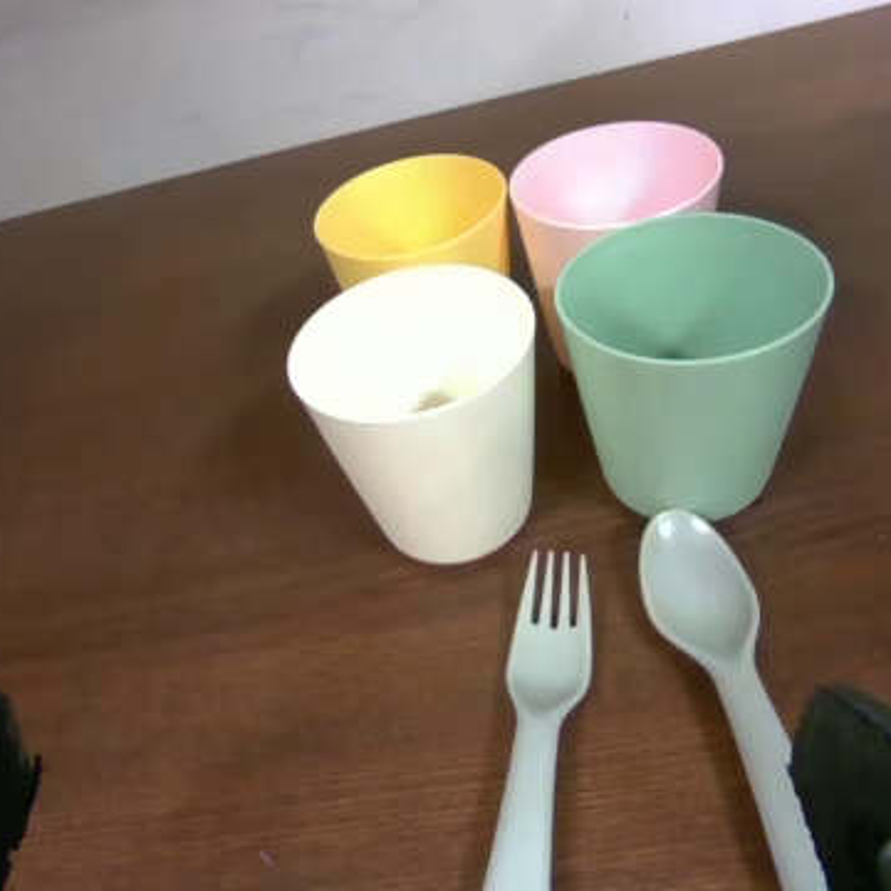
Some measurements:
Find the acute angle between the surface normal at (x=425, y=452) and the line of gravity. 81°.
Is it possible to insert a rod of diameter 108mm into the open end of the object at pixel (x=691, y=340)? No.
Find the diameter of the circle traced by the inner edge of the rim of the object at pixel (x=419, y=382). 70mm.
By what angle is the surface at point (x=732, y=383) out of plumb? 8°.
